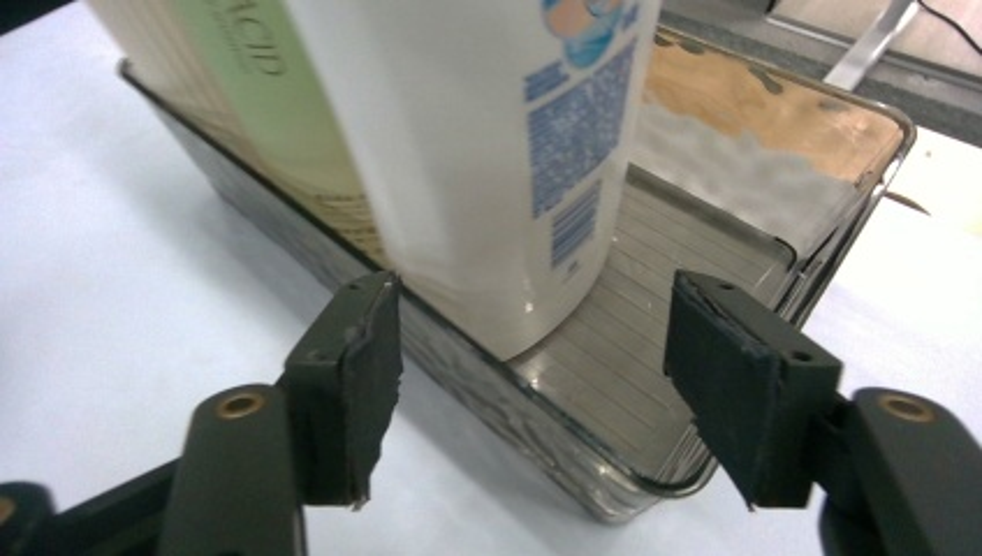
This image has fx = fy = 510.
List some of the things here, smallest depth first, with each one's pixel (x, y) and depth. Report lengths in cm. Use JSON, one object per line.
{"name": "white plastic bottle", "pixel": [487, 140], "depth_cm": 10.9}
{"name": "metal tray", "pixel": [594, 406], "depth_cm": 19.4}

